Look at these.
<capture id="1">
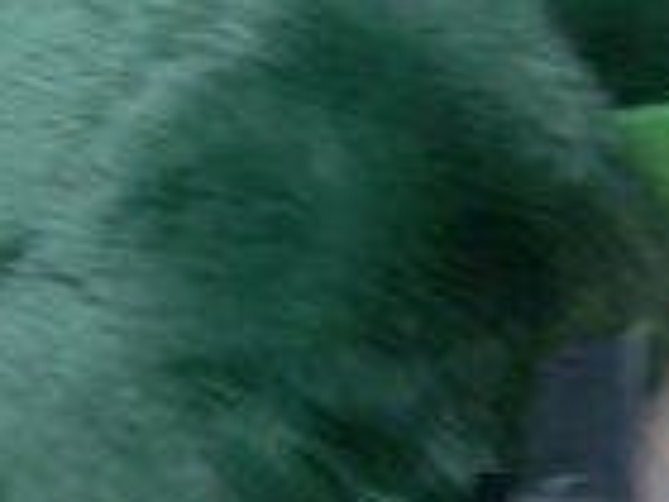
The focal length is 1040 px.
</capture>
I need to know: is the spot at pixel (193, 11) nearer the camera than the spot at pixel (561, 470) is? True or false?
false
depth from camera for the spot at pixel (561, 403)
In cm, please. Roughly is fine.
8 centimeters
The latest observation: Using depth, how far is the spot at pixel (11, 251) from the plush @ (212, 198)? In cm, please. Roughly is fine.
2 centimeters
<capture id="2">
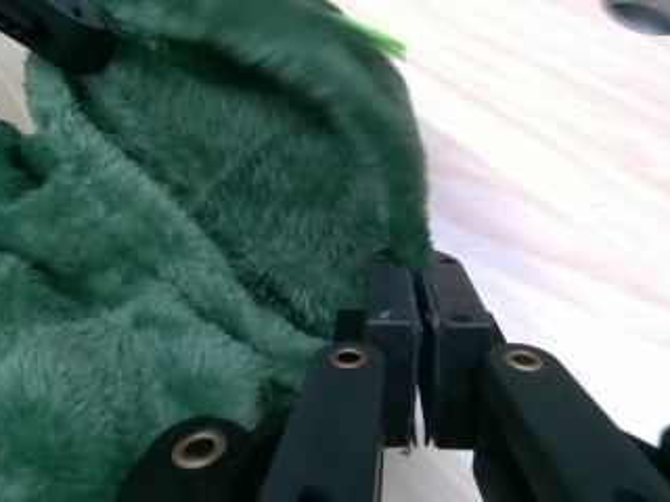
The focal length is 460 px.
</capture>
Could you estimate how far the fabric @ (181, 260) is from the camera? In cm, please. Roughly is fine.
13 centimeters
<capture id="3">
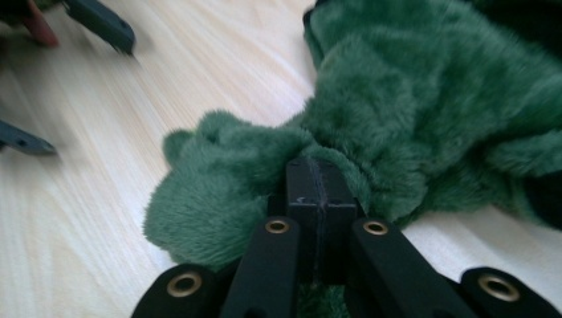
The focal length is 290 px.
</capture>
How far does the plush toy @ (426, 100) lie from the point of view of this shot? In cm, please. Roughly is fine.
11 centimeters
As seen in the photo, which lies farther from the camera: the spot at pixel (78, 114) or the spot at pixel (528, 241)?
the spot at pixel (78, 114)
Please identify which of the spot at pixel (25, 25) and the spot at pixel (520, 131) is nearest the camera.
the spot at pixel (520, 131)
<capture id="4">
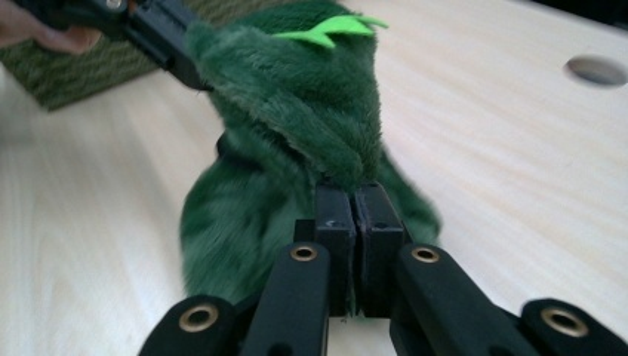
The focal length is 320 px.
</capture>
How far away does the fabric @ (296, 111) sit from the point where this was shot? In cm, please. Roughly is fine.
9 centimeters
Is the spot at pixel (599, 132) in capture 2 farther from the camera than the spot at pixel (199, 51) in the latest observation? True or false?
true
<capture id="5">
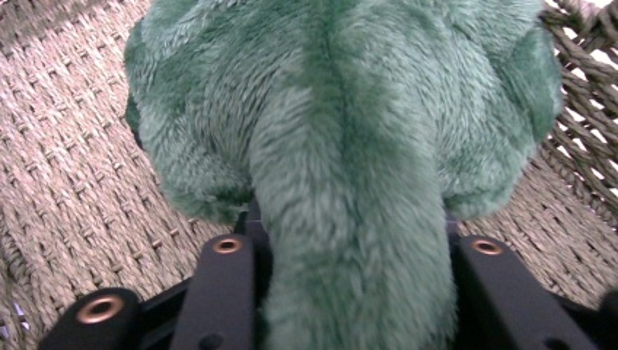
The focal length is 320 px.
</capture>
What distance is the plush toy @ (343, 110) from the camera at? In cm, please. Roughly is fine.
7 centimeters
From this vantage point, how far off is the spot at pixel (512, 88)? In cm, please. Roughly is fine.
9 centimeters
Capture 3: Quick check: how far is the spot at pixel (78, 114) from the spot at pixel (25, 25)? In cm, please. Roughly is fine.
8 centimeters
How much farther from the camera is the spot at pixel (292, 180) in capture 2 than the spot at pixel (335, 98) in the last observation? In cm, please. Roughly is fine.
6 centimeters
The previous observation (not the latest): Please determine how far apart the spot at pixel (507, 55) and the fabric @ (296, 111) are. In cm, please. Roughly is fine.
32 centimeters
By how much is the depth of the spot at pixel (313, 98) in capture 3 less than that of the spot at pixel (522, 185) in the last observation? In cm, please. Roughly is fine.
3 centimeters
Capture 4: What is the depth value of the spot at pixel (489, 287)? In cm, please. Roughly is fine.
18 centimeters
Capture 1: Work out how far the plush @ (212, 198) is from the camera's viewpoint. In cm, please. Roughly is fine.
11 centimeters
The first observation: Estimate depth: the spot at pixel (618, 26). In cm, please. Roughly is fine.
12 centimeters
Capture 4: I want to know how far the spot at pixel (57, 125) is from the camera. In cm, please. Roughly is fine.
30 centimeters
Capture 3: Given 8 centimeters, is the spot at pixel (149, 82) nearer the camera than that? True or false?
false
